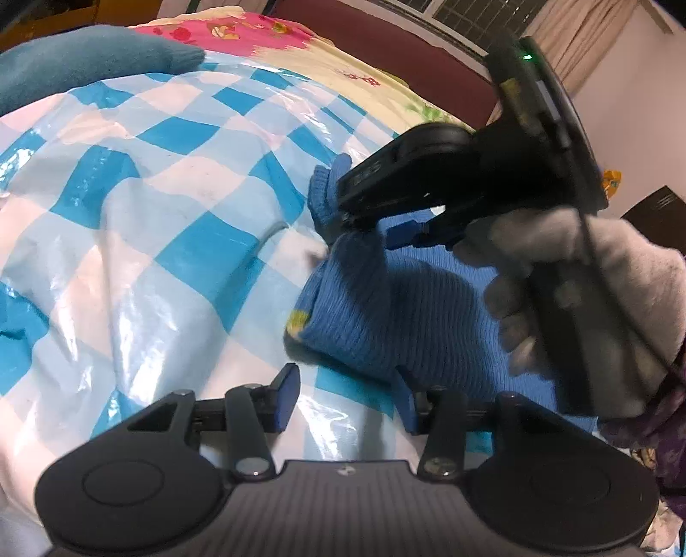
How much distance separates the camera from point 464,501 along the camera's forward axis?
1.91 inches

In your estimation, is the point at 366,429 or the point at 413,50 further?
the point at 413,50

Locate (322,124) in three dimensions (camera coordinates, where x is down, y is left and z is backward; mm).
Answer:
(-216, 29, -355)

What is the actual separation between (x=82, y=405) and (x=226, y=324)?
80 millimetres

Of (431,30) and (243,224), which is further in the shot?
(431,30)

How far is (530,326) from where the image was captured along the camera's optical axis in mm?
134

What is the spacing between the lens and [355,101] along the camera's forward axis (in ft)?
1.604

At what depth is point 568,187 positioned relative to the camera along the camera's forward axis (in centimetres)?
10.5

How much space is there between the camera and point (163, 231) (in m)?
0.144

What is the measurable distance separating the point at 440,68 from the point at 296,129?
1.898 meters

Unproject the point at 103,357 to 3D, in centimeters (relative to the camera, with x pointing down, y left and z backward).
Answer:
(2.6, 10.5, -10.8)

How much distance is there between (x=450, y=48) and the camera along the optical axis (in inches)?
61.14

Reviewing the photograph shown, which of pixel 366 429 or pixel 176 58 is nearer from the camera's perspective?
pixel 366 429

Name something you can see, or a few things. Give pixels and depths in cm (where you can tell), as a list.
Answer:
- small blue knitted sweater (377, 309): 17.2 cm
- blue-and-white checked plastic sheet (171, 205): 16.0 cm
- dark headboard (407, 55): 154.5 cm
- teal cloth (86, 63)

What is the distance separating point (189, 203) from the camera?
170 millimetres

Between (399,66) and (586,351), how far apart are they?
2.094 m

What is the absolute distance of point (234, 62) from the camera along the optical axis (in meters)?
0.360

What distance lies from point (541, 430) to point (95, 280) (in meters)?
0.191
